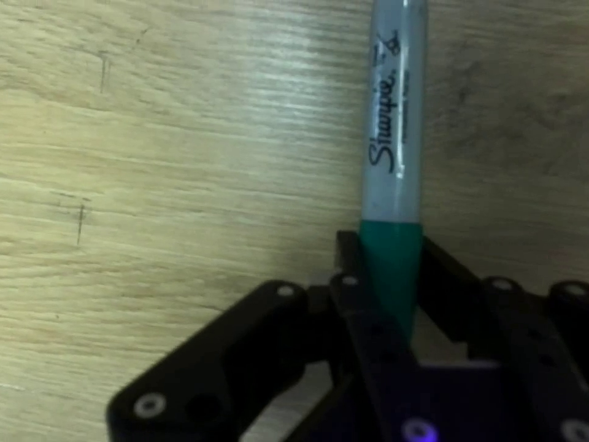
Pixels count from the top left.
**Where along the depth axis is the point at (140, 170), counting from the camera? In cm, please. Roughly is fine. Spell it out.**
eighteen centimetres

**How far would I have to move to get from the point at (421, 69) to the point at (116, 142) in a straight line? In cm, please. Roughly is fine. Spell it out.**
twelve centimetres

**Tell me how far into the scene the point at (437, 115) sits, measured from the camera. In cm, please. Roughly is fine. Spell it out.**
seventeen centimetres

